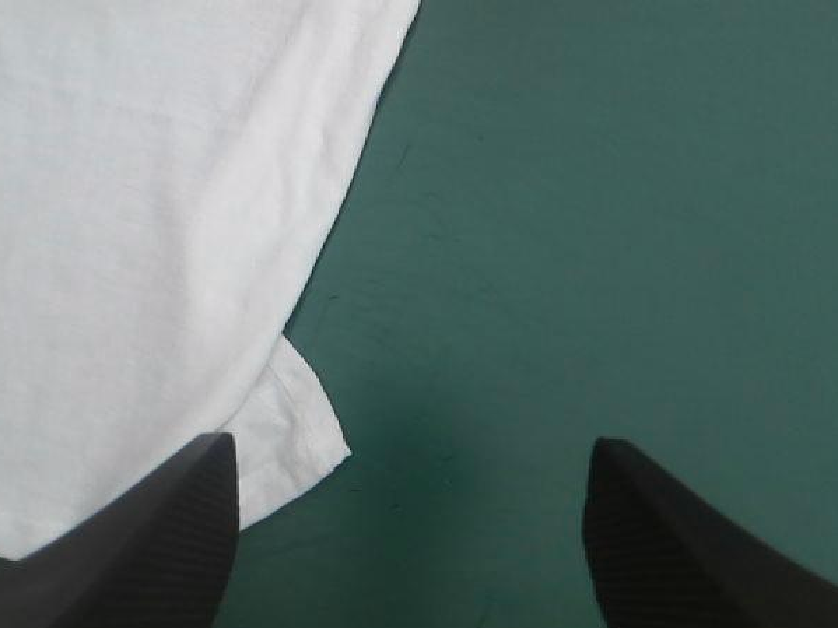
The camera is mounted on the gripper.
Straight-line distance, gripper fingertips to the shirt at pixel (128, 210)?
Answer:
10.0in
